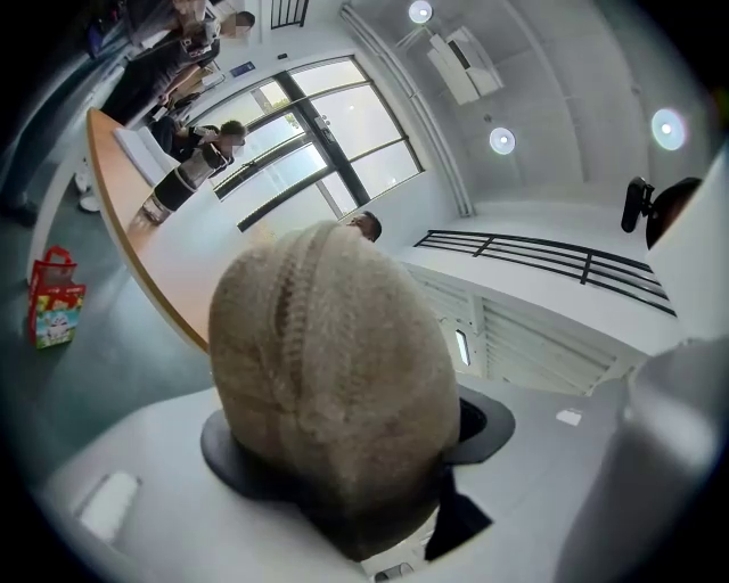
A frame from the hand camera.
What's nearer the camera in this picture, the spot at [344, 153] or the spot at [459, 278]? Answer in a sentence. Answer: That's the spot at [459, 278].
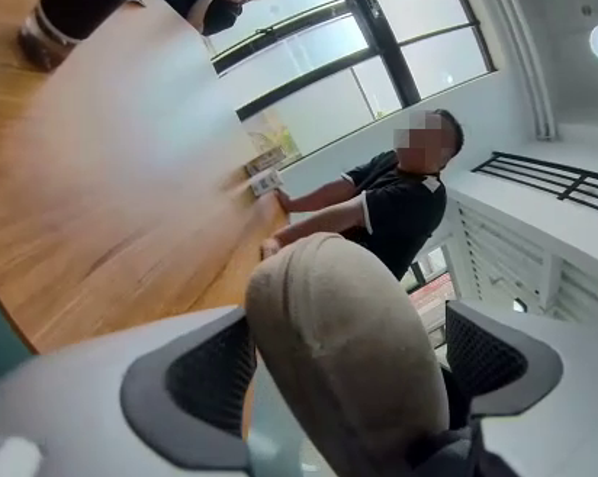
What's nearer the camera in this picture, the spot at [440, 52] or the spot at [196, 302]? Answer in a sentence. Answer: That's the spot at [196, 302].
